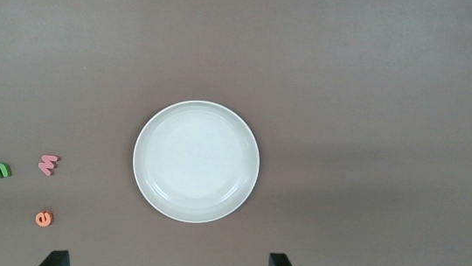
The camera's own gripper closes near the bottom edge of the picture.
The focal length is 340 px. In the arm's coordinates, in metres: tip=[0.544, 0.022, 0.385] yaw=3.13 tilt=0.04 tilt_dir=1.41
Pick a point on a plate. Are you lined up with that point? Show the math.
Plate: at (197, 158)
Spot straight below the gripper: (186, 137)
Gap right in the image ≈ 0.016 m
Gap up in the image ≈ -0.035 m
Image right, in the arm's axes = (cos(yaw), sin(yaw)) = (cos(3.13), sin(3.13)) = (-1.000, 0.012)
Image up, in the arm's axes = (-sin(yaw), cos(yaw)) = (-0.012, -1.000)
Move = gap right · image right + gap up · image up = 0.016 · (-1.000, 0.012) + (-0.035) · (-0.012, -1.000) = (-0.016, 0.035) m
Goal = tip + move = (0.544, 0.022) + (-0.016, 0.035) = (0.528, 0.057) m
Distance to move = √((-0.016)² + 0.035²) = 0.038 m
Lined up (within 0.02 m)? 0.038 ≥ 0.02, so no
